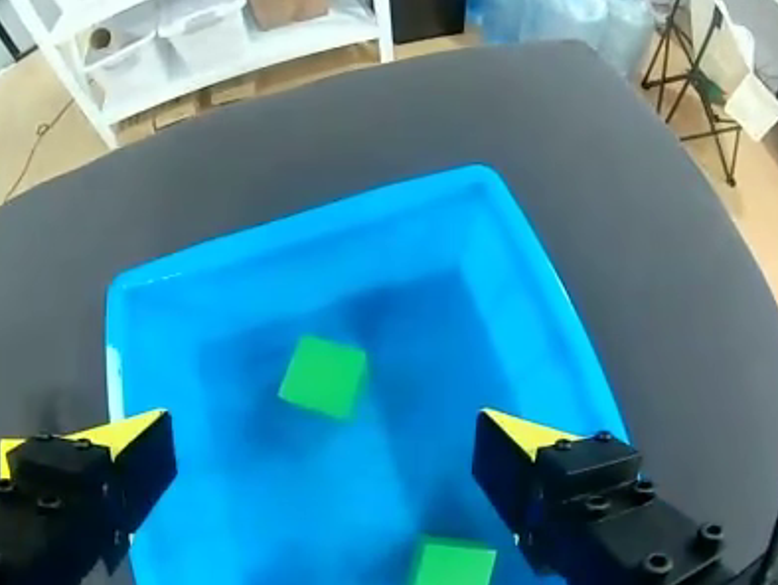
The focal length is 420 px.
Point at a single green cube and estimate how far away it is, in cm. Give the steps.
Position in the image: (322, 376)
Opposite edges: (288, 364), (361, 389)
Size in the image = √((361 − 288)² + (389 − 364)²) = 77 px
True size ≈ 3.2 cm
Depth = focal length × true size / size in the image = 420 × 3.2 / 77 = 17.5 cm
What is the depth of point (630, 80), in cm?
113.3
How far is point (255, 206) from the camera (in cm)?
25.8
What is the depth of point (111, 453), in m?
0.08
